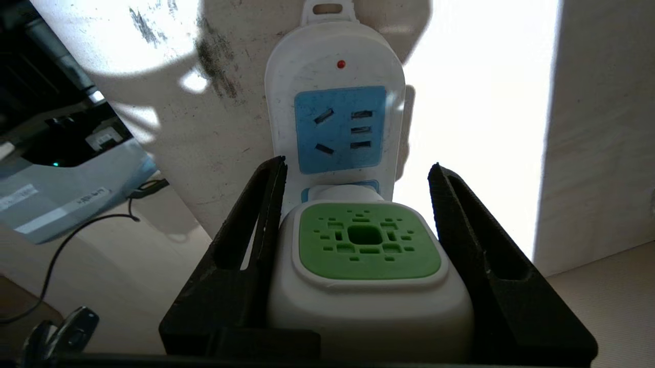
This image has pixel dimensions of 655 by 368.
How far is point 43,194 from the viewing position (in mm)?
641

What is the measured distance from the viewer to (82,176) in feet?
2.089

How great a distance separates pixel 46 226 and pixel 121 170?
216 millimetres

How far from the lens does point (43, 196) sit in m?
0.642

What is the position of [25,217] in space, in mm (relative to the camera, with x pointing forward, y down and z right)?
(660, 66, -616)

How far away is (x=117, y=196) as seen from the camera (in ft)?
2.222

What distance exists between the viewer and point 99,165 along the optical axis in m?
0.633

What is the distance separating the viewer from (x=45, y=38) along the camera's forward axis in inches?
19.95

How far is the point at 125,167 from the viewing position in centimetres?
64.3

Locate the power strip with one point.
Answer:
[335, 102]

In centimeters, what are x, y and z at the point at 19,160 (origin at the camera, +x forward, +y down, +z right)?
(61.8, -4.7, -58.8)

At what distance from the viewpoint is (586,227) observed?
0.816ft
